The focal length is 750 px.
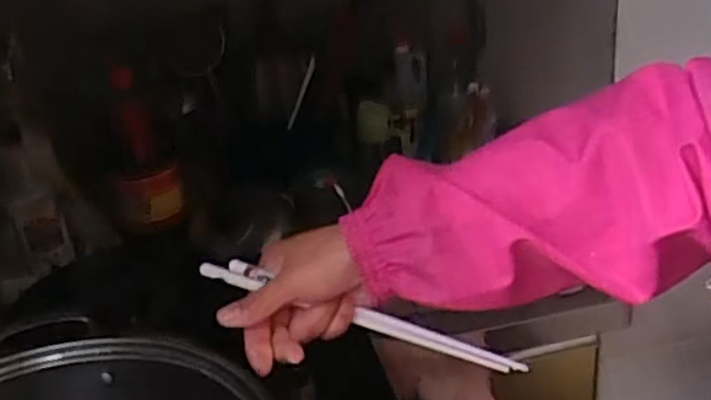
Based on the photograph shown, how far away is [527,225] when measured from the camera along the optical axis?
0.47 meters

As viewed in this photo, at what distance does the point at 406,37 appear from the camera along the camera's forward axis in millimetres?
1353

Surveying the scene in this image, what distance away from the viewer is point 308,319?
50.6cm

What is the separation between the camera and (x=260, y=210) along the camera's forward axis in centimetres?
122.8

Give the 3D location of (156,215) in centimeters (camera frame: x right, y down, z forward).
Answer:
(-31.6, 2.4, 118.2)

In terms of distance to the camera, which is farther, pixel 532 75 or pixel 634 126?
pixel 532 75

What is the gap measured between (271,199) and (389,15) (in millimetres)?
376

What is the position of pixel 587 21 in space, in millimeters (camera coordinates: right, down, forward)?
(511, -392, 1640)

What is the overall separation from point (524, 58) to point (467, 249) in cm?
118.0

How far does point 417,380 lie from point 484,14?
0.83m

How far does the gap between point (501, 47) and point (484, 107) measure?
32.0 centimetres

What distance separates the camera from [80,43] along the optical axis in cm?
125.6

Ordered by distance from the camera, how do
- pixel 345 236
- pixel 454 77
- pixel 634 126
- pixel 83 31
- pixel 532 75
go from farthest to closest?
pixel 532 75 > pixel 454 77 > pixel 83 31 > pixel 345 236 > pixel 634 126

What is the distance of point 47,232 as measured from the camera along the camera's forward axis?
40.35 inches

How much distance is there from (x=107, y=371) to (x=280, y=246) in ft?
0.47

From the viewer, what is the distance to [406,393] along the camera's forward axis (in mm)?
829

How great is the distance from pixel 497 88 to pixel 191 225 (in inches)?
28.07

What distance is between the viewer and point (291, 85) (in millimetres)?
1375

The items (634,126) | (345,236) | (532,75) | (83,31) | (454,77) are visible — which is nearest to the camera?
(634,126)

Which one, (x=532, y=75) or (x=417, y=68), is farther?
(x=532, y=75)

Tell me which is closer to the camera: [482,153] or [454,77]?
[482,153]

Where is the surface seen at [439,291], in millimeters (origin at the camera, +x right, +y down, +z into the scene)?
(53, 58, 473)

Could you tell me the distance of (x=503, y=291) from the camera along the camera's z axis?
18.87 inches
